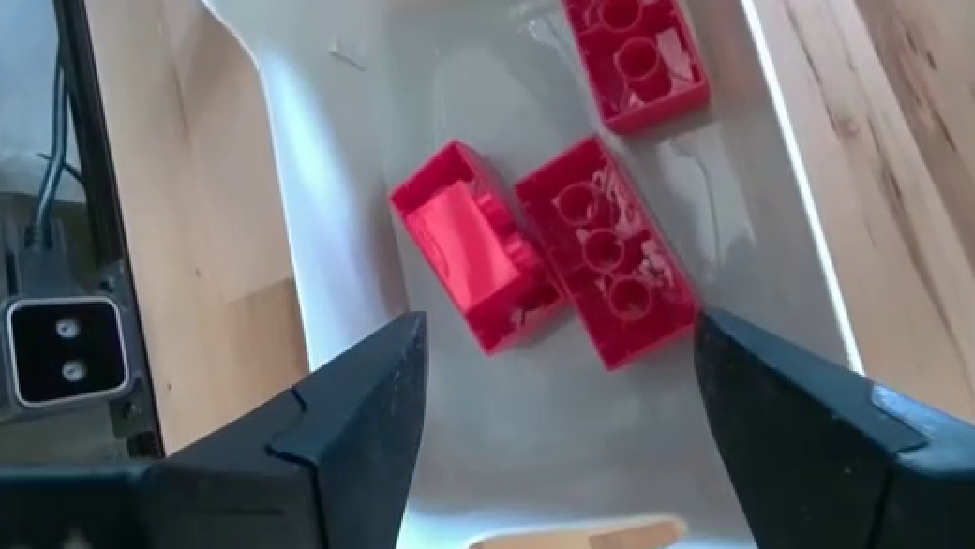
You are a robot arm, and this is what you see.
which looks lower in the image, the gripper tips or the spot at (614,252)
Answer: the gripper tips
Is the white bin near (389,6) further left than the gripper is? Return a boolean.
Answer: true
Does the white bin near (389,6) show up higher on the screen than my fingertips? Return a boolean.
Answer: true
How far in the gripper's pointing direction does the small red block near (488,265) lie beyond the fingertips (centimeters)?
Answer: 7 cm
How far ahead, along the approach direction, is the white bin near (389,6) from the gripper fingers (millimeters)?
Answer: 149 mm
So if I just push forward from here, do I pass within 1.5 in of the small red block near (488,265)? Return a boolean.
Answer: true
